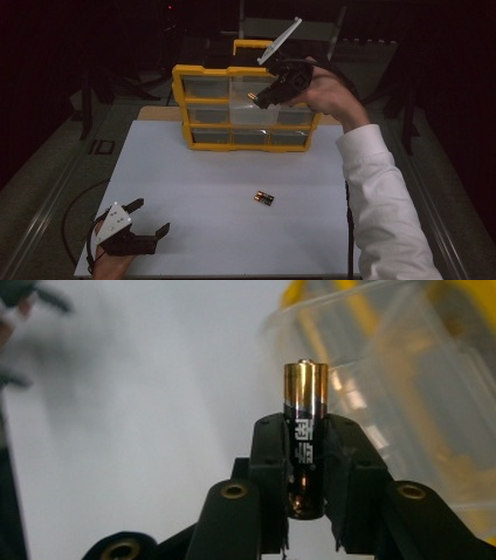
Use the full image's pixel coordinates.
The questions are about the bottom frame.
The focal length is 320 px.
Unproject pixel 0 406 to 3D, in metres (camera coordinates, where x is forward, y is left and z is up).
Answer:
(0.482, 0.352, 0.019)

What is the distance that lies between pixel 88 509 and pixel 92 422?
111 millimetres

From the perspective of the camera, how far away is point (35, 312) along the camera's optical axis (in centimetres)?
48.4

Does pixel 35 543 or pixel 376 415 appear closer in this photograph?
pixel 376 415

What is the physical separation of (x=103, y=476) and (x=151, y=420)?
0.298ft

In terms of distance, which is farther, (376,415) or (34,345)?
(34,345)

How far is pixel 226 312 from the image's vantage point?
0.49 metres

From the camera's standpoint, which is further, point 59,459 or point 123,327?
point 123,327

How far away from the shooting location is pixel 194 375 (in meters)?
0.46

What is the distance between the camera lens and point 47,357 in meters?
0.46

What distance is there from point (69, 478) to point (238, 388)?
0.24 metres

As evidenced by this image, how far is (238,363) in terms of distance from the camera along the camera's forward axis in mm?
462

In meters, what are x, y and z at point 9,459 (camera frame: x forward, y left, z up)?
(0.481, 0.340, -0.057)

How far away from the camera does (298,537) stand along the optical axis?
0.39 m

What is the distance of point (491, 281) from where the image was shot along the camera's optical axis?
127 millimetres

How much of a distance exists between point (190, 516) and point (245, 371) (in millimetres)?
210

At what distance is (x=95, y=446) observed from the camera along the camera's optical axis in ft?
1.39
